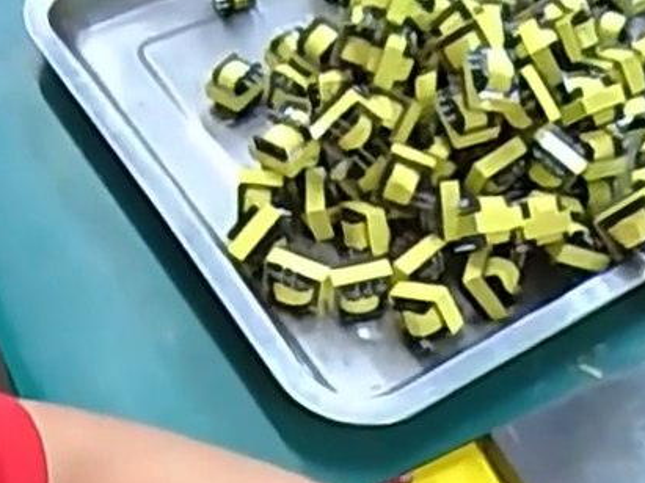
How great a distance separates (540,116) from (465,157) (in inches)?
1.38

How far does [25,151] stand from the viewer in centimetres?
48.0

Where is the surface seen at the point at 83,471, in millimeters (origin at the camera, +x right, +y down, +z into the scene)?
(-71, 69, 321)

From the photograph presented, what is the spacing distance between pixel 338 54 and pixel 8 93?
161 mm

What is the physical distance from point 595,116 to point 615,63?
0.192 feet

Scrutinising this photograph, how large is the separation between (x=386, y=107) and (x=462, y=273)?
0.079 metres

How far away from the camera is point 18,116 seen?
0.501m

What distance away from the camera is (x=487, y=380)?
1.326ft

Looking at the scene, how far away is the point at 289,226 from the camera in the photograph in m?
0.461

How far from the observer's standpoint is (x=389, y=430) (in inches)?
15.20

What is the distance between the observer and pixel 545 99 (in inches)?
17.50

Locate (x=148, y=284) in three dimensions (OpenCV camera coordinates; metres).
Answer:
(-0.070, 0.018, 0.435)

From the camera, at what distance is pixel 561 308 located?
41.6 centimetres

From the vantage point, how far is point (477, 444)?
1.319 feet

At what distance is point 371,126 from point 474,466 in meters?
0.143

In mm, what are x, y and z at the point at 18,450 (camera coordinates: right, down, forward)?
(-86, 60, 307)

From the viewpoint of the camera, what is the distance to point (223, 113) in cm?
51.3
